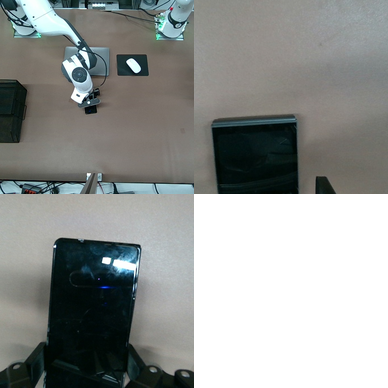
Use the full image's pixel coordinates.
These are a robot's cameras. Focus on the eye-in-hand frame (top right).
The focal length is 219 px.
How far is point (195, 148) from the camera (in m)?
0.196
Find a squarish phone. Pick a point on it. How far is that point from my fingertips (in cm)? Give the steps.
Where the fingertips would meet: pixel (252, 181), depth: about 16.4 cm
Squarish phone: pixel (256, 164), depth: about 18.6 cm
Ahead = object depth - fingertip depth = 18.6 - 16.4 = 2.2 cm
Right of the fingertips: about 0.2 cm
Down from the fingertips: about -0.7 cm
Total distance = sqrt(ahead^2 + right^2 + down^2) = sqrt(2.2^2 + 0.2^2 + (-0.7)^2) = 2.3 cm
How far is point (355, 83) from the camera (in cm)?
19.4
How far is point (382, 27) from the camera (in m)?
0.190
